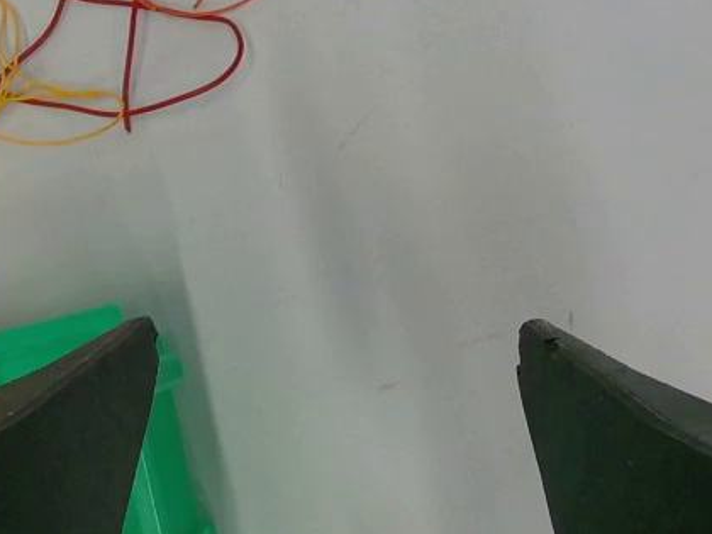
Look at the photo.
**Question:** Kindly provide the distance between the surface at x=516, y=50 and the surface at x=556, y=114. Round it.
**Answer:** 0.04 metres

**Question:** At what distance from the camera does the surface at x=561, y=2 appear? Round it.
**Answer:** 0.37 metres

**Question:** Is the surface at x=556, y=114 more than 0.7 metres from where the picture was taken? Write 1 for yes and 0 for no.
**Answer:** 0

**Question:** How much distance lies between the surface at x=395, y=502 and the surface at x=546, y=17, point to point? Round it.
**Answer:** 0.28 metres

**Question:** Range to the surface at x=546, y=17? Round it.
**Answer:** 0.37 metres

